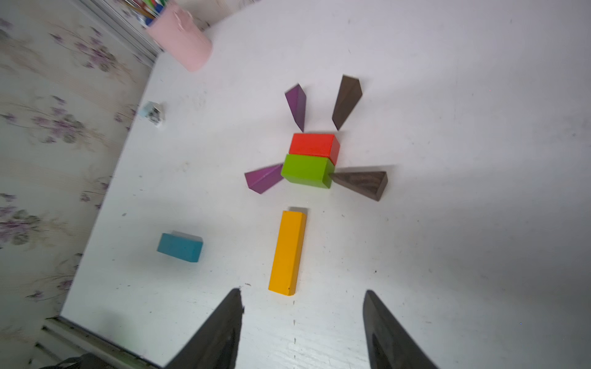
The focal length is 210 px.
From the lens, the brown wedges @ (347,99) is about 27.7 cm away.
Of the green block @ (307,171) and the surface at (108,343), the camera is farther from the surface at (108,343).
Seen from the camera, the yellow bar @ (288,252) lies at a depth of 25.2 cm.
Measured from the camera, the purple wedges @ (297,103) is 30.8 cm away.
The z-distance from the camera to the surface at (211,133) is 41.6 cm.
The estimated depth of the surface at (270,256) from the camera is 27.6 cm.
